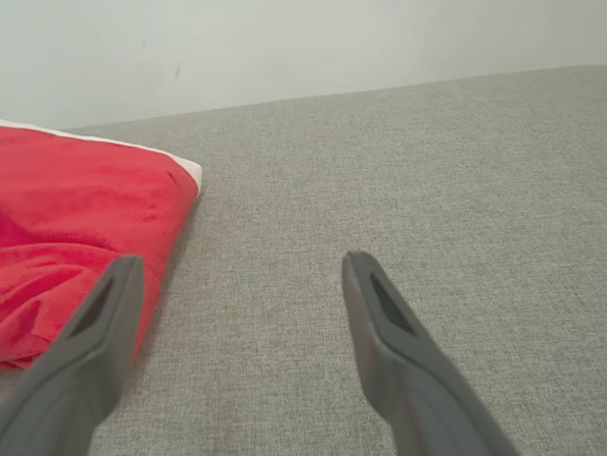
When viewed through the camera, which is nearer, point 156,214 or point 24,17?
point 156,214

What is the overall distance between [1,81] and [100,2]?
16.5cm

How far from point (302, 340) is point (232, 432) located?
49 mm

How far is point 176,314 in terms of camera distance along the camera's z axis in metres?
0.223

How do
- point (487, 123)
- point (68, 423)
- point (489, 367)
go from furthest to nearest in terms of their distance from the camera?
1. point (487, 123)
2. point (489, 367)
3. point (68, 423)

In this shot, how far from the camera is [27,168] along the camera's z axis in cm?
24.6

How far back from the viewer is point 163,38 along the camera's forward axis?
1.911 ft

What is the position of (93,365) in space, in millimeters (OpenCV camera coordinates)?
(-35, 23, 79)

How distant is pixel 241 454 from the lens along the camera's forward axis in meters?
0.171

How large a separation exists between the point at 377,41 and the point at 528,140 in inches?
12.55

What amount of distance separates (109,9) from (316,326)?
50.9 centimetres

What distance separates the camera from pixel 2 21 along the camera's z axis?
0.561 metres

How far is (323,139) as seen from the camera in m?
0.358

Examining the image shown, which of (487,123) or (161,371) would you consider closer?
(161,371)

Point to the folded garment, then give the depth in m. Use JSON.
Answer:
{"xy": [6, 248], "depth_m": 0.205}

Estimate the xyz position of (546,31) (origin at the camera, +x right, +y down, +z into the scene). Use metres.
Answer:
(0.278, -0.226, 0.601)

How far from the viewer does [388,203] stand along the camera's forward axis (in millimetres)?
282

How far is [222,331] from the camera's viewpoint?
8.42 inches
